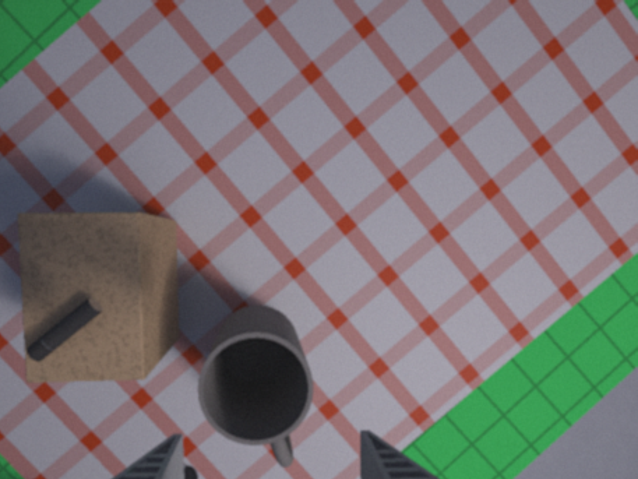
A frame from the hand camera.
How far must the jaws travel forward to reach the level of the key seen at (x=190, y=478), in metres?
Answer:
About 0.184 m.
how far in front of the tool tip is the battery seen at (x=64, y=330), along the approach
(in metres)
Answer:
About 0.078 m.
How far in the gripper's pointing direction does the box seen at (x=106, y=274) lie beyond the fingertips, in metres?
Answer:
About 0.089 m.
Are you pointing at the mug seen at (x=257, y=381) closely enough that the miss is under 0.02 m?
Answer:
No.
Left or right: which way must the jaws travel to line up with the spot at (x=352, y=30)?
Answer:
Right.
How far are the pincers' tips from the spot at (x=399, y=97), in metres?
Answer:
About 0.292 m.
